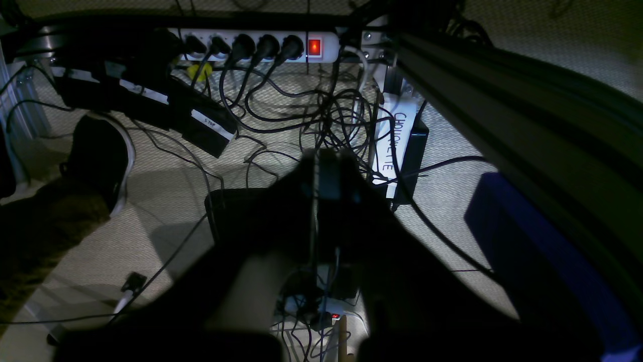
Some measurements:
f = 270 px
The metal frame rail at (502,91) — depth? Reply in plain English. From the look of it, the metal frame rail at (502,91) is 0.192 m from the camera.
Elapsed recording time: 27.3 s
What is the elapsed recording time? 27.3 s
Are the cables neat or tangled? Tangled
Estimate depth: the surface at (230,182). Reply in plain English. From the lens, the surface at (230,182) is about 0.721 m away.
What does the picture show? A view down onto a carpeted floor with tangled black cables, a power strip with several plugs in it, and part of someone's leg and shoe at the left.
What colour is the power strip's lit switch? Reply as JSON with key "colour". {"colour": "red"}
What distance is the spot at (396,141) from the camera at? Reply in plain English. The spot at (396,141) appears at a camera distance of 0.587 m.
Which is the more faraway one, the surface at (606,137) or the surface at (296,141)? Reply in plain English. Looking at the surface at (606,137) and the surface at (296,141), the one further back is the surface at (296,141).
